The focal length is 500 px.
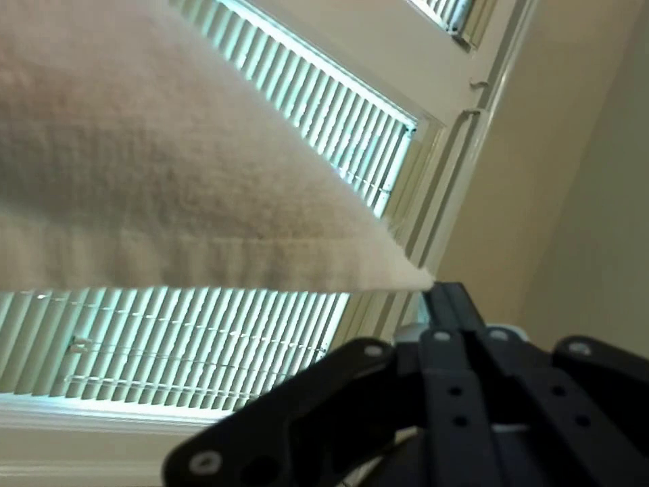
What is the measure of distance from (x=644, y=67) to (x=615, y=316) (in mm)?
538

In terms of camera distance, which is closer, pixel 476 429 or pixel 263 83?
pixel 476 429

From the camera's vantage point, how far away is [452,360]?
113 millimetres

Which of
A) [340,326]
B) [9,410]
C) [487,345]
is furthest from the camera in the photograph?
[340,326]

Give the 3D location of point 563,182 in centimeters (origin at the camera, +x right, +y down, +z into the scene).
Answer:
(52.8, -13.4, 106.4)

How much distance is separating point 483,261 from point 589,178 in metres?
0.31

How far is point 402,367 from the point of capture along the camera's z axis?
0.12m

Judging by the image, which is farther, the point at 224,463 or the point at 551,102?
the point at 551,102

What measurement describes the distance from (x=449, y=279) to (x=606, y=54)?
2.021ft

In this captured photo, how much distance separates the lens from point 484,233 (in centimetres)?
98.7

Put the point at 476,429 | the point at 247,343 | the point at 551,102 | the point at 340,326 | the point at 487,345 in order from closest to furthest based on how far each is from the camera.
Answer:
the point at 476,429
the point at 487,345
the point at 247,343
the point at 340,326
the point at 551,102

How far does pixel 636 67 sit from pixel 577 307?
0.54 metres

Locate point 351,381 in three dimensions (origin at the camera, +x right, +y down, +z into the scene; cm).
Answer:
(0.6, 3.0, 10.7)

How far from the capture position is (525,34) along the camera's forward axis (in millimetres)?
918

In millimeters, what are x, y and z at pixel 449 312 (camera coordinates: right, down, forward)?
(36, 20, 140)

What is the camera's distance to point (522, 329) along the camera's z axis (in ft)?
3.48

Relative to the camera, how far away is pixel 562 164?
105.2 cm

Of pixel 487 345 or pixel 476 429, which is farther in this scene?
pixel 487 345

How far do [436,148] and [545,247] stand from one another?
1.272ft

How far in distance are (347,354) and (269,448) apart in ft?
0.11

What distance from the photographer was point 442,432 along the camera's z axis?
0.08 m

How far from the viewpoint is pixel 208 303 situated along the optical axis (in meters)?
0.77

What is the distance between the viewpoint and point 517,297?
41.91 inches
